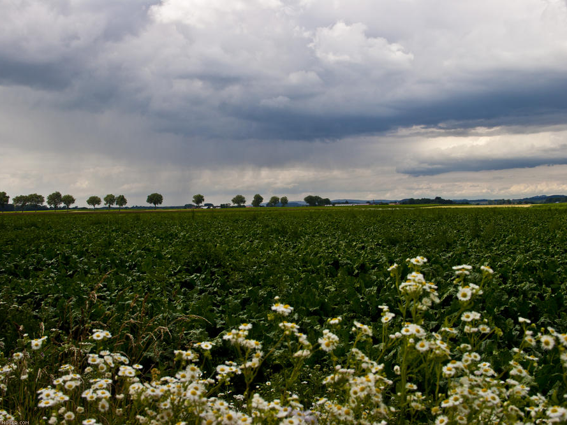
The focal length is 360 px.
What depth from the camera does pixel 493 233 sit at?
1536cm

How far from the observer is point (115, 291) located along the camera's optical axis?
7.70m

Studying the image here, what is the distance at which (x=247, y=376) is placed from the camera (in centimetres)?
240

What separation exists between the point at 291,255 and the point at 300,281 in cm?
280

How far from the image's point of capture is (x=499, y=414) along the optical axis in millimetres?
2514

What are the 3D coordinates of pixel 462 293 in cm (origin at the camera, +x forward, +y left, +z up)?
(293, -147, -67)

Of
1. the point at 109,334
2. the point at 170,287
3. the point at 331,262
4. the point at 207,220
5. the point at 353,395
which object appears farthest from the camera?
the point at 207,220

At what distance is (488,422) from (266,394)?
5.97 ft

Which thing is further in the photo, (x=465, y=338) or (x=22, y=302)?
(x=22, y=302)

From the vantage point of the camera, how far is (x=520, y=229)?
1721 cm

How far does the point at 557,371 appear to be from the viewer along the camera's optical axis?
13.4 ft

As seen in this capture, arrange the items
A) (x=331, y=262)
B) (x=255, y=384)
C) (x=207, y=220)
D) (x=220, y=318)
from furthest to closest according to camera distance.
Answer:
(x=207, y=220), (x=331, y=262), (x=220, y=318), (x=255, y=384)

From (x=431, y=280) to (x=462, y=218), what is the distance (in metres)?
22.4

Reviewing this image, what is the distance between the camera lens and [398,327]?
17.6 ft

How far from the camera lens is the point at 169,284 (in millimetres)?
8703

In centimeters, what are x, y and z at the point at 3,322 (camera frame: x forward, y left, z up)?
(603, 460, -182)

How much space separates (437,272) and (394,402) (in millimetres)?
6130

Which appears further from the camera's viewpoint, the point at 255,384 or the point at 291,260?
the point at 291,260

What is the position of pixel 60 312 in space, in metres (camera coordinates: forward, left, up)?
(6.39, 3.90, -1.76)

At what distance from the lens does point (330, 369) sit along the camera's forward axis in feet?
12.8

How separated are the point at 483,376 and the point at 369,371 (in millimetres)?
917

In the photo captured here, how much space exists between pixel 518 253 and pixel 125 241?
573 inches

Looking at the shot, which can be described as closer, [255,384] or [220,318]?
[255,384]
